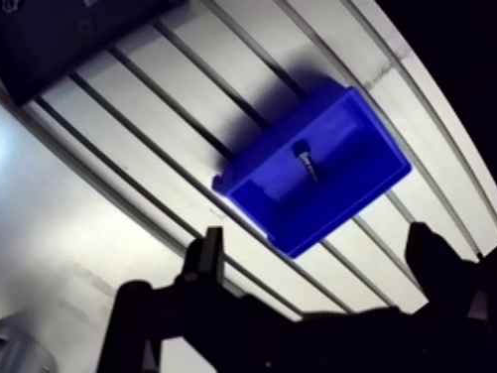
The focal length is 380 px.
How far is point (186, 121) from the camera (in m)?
0.391
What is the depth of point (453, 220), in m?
0.461
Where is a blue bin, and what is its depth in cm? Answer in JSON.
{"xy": [297, 206], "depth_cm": 41.9}
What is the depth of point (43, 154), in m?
0.384
